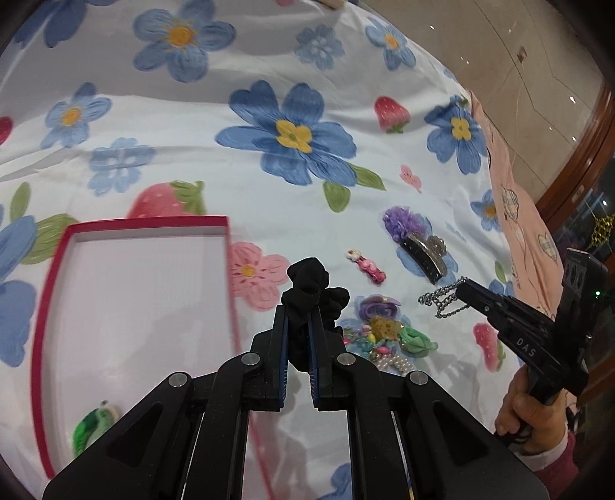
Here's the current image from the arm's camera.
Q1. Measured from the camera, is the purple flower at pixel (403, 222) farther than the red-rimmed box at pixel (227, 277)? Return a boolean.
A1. True

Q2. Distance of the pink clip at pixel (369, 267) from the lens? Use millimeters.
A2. 292

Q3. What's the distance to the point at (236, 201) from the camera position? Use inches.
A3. 11.5

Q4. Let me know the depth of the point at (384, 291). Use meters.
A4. 0.290

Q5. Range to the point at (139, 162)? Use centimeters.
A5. 27.3

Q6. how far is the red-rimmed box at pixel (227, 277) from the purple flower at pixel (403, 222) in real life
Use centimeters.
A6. 28.9

